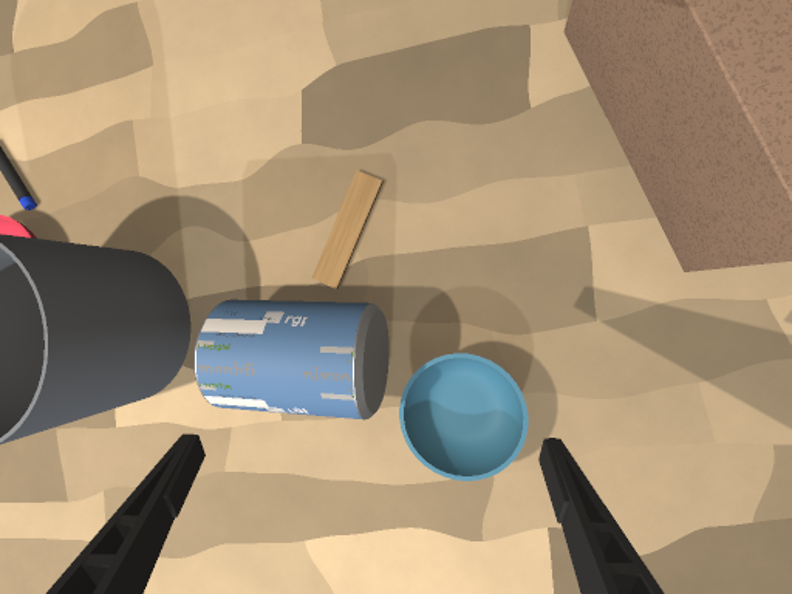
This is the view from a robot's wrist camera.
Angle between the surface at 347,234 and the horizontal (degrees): 1
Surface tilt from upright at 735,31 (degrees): 90
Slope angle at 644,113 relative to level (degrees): 90
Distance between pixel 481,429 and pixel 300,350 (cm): 14
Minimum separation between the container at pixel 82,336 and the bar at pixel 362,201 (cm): 11
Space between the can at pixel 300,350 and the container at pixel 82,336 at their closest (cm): 5
